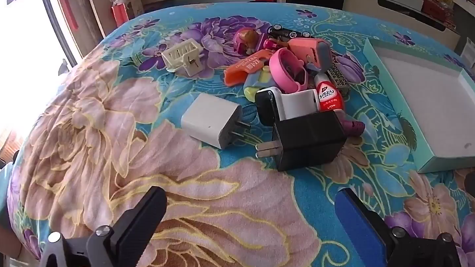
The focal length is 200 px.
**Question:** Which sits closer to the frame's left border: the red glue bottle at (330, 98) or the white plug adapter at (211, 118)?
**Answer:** The white plug adapter.

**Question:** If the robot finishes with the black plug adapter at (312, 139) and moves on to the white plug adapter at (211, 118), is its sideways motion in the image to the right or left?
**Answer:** Left.

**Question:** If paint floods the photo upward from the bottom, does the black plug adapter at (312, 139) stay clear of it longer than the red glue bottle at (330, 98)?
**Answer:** No.

